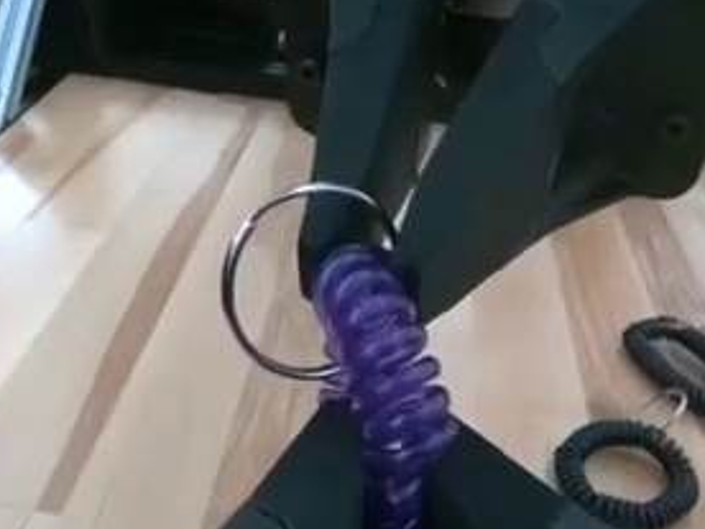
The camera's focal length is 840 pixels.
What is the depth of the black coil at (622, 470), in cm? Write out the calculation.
Actual span ≈ 4.4 cm
Opposite edges: (581, 429), (674, 523)
Span in pixels = √((674 − 581)² + (523 − 429)²) = 132 px
Distance from the camera = focal length × actual span ÷ span in pixels = 840 × 4.4 ÷ 132 = 28.0 cm
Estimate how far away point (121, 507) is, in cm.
26.2
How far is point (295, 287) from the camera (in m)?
0.38
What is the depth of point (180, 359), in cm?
32.7
